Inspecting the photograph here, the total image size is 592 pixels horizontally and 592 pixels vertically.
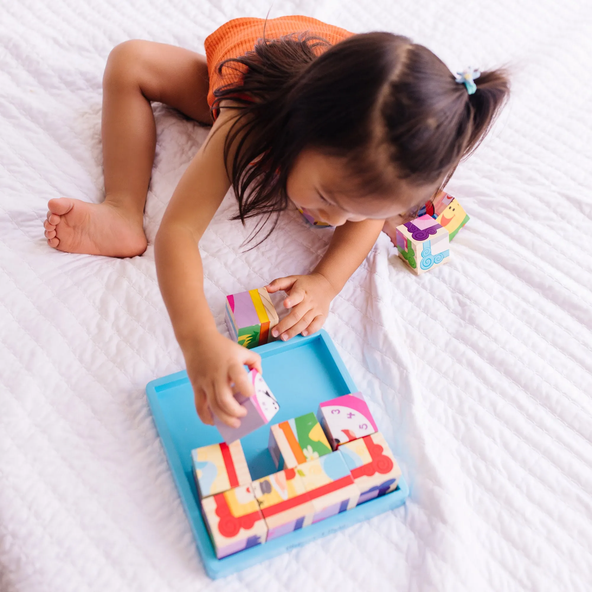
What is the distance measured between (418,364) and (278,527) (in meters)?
0.31

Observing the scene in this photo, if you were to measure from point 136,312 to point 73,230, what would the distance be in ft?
0.51

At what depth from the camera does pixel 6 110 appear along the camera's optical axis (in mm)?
961

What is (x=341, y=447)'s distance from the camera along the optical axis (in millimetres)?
644

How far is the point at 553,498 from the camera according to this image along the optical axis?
674 millimetres

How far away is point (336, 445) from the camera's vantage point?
65 cm

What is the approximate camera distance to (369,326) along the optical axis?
820 mm

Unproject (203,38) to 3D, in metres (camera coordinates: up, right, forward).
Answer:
(0.51, -0.18, 1.11)

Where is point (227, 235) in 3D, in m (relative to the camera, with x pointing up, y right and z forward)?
(0.10, -0.11, 0.89)

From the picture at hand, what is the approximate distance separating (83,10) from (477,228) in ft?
2.86

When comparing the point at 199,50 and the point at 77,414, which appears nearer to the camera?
the point at 77,414

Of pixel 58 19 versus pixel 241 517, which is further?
pixel 58 19

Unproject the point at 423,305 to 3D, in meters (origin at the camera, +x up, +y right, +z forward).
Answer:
(-0.01, 0.19, 0.85)

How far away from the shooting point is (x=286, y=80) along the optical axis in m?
0.72

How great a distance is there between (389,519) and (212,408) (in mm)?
249

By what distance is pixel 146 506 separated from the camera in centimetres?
63

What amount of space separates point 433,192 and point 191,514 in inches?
18.4

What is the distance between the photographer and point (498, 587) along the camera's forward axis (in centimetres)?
61

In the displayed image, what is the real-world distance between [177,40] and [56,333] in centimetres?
67

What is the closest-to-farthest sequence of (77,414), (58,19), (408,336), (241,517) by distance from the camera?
(241,517), (77,414), (408,336), (58,19)

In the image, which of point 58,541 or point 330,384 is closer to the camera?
point 58,541

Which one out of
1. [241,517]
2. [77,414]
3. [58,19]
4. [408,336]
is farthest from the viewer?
[58,19]

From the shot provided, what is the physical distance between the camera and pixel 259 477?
66cm
